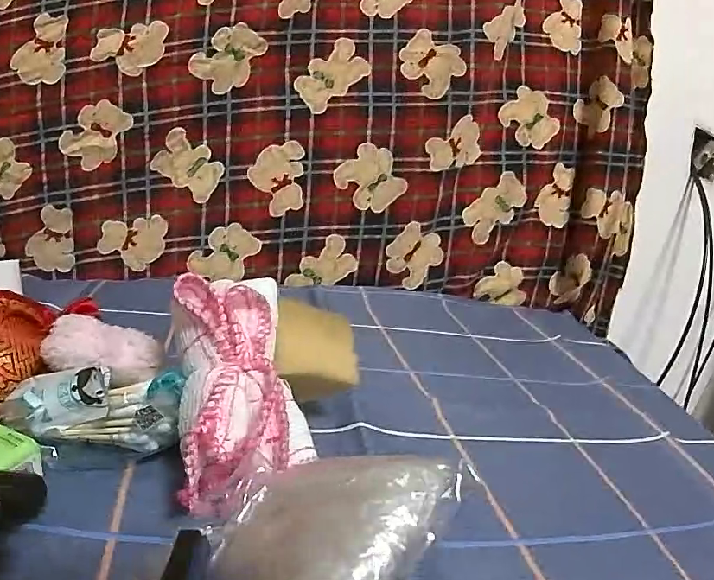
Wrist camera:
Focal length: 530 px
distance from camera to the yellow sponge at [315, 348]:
26.6cm.
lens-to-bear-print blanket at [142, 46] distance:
45.6cm.
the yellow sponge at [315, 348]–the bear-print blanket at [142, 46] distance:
38.2cm.
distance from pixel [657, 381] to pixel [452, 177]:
46.1cm.
